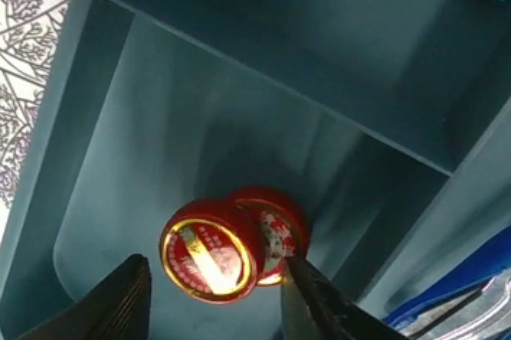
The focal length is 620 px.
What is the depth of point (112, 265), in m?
0.178
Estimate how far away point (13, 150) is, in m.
0.171
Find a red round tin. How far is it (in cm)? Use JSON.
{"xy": [210, 244], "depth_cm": 14.8}
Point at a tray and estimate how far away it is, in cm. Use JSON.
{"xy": [372, 90], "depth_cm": 13.2}
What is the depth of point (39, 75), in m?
0.157
